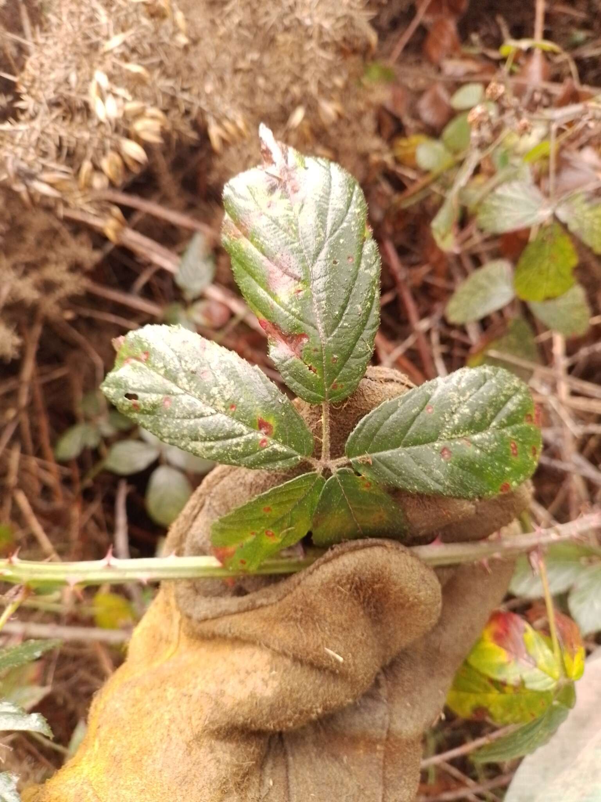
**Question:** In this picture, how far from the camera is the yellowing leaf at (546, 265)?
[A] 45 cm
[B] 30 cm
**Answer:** [B]

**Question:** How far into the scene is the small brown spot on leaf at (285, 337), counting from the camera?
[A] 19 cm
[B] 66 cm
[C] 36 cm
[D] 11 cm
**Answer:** [A]

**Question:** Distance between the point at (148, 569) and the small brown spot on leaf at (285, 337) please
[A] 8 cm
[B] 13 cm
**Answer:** [A]

